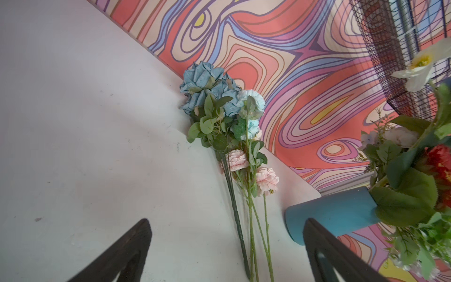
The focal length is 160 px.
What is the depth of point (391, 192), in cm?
30.8
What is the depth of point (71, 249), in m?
0.158
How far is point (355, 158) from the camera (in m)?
0.707
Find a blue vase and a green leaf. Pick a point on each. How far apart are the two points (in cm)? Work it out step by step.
Blue vase: at (343, 210), depth ≈ 36.9 cm
Green leaf: at (401, 210), depth ≈ 29.7 cm
Difference in the image plane ≈ 6.4 cm
Depth difference = 36.9 - 29.7 = 7.2 cm
Straight-line distance = √(difference in the image plane² + depth difference²) = √(6.4² + 7.2²) = 9.6 cm
